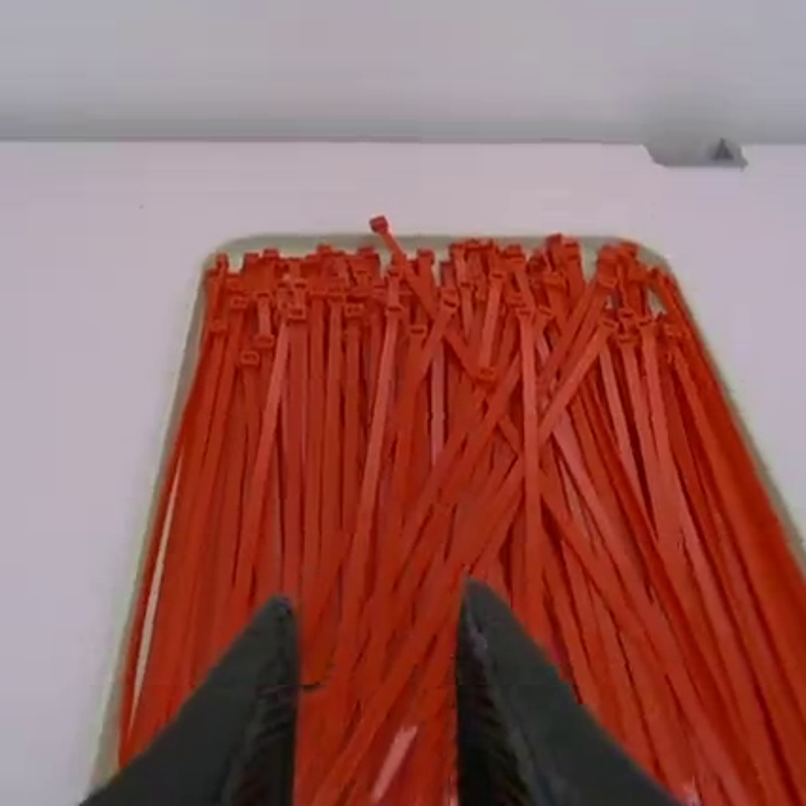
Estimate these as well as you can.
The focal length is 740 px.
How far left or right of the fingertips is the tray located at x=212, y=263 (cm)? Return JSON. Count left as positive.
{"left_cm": 9.1}

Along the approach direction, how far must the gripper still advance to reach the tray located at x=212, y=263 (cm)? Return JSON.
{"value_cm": 32.3}

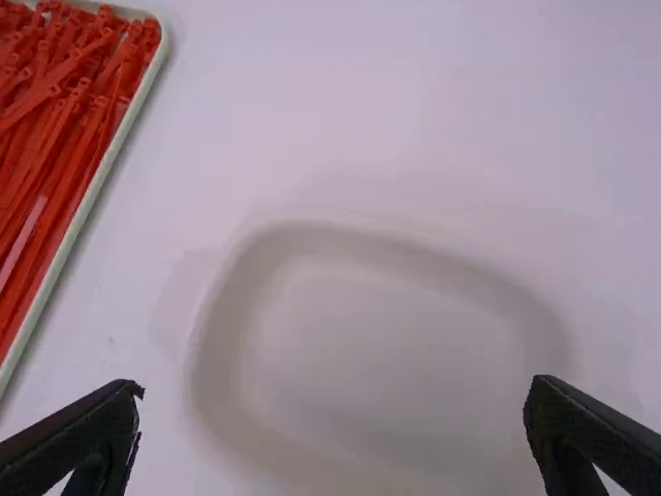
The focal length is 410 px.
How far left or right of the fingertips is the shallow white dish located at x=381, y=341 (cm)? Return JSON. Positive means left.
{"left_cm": -2.8}

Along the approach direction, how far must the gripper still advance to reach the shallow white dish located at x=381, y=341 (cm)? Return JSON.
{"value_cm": 12.0}

